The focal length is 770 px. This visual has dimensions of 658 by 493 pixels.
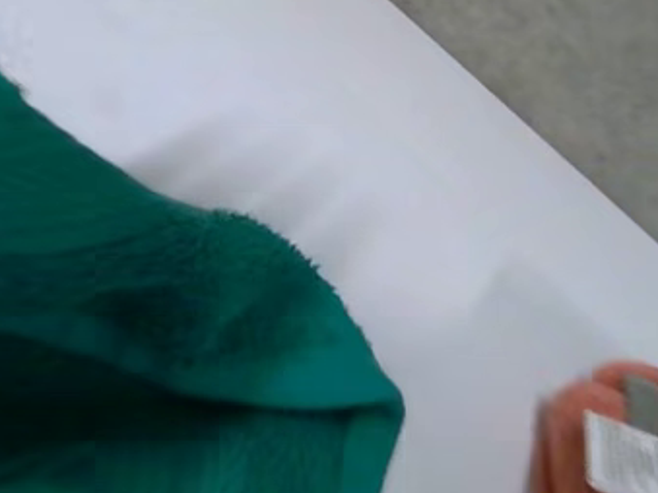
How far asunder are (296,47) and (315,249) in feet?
0.543

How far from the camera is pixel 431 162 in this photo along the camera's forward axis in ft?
1.525

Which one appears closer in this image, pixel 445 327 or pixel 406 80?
pixel 445 327

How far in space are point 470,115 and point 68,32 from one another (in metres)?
0.310

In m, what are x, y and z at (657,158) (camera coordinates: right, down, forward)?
(0.234, -0.066, 0.587)

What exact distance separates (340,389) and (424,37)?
15.23 inches

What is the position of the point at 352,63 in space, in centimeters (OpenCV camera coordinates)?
(1.5, -11.8, 49.0)

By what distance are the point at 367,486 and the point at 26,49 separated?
220 mm

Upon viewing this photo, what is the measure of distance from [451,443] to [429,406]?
16 millimetres

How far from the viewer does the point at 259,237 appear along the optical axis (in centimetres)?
31.6

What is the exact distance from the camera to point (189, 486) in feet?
0.743

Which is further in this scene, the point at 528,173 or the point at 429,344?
the point at 528,173

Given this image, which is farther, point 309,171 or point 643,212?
point 643,212

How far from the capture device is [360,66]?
493mm

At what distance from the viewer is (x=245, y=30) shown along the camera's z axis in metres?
0.431

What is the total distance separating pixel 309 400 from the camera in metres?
0.271

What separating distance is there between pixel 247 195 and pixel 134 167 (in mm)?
55

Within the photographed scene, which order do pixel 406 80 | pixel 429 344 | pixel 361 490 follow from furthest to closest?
pixel 406 80 > pixel 429 344 > pixel 361 490

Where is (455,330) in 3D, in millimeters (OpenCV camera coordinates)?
(55, 37, 362)

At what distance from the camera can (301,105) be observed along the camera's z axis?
41.7cm

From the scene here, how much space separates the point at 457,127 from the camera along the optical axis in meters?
0.525

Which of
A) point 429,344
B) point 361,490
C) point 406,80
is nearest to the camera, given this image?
point 361,490

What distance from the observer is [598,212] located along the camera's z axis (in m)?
0.578
